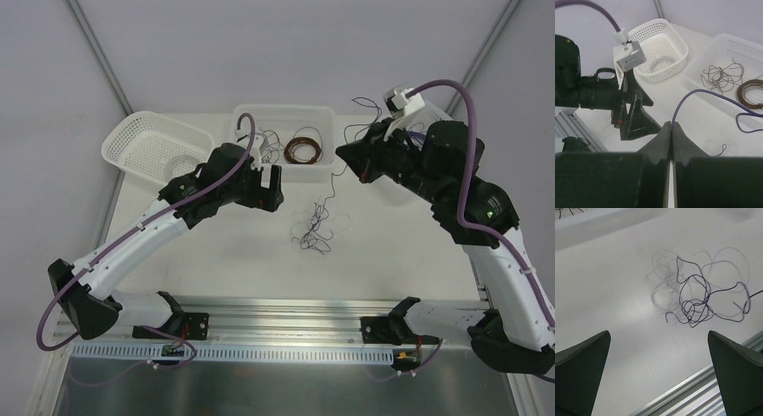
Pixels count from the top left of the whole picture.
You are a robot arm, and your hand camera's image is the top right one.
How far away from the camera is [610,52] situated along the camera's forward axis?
0.87 m

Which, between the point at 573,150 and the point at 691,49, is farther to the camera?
the point at 691,49

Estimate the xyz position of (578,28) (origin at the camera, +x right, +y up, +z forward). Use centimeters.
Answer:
(-33.0, 30.8, 71.8)

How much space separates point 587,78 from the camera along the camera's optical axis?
29.6 centimetres

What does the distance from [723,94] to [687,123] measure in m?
0.18

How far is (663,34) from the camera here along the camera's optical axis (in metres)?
0.91

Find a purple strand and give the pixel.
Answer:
(674, 113)

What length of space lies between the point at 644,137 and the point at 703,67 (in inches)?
14.37

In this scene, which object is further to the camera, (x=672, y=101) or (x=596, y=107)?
(x=672, y=101)

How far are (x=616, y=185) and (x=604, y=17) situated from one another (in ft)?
2.85

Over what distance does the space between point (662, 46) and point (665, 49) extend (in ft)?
0.11

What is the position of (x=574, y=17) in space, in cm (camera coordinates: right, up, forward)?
(-33.1, 34.0, 68.8)

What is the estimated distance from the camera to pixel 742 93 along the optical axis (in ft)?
1.98

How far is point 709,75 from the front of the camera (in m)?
0.69

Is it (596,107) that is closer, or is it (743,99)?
(596,107)

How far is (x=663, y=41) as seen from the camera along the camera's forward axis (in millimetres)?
894

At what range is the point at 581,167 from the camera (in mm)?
33

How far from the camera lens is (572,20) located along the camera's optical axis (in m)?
0.69
